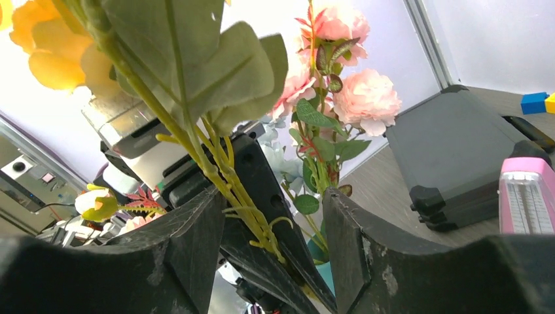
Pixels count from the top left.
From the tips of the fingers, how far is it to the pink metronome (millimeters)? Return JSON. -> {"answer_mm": 342}
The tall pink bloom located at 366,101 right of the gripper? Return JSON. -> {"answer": true}
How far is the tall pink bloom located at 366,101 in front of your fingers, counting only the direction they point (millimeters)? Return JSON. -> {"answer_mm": 130}
